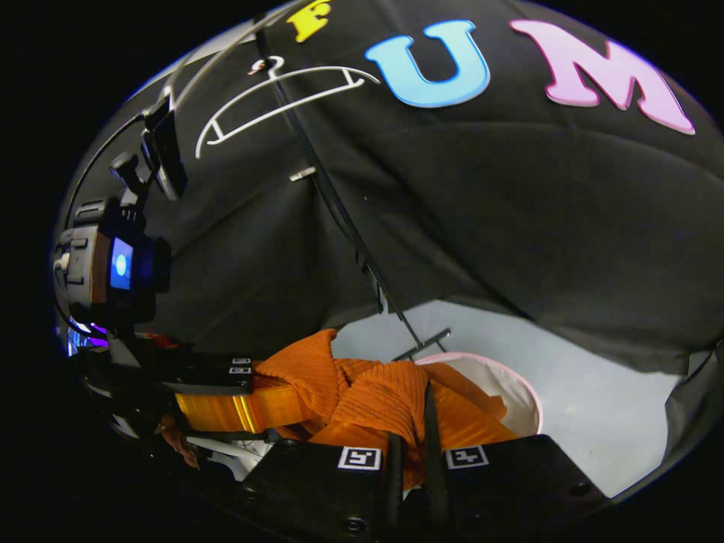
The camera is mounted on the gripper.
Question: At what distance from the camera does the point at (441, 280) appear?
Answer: 1021 millimetres

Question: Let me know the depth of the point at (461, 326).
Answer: 979 millimetres

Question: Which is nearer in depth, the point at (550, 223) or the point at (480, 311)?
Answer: The point at (550, 223)

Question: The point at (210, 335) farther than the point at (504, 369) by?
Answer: 780 millimetres

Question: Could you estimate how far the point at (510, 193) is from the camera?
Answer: 473 millimetres

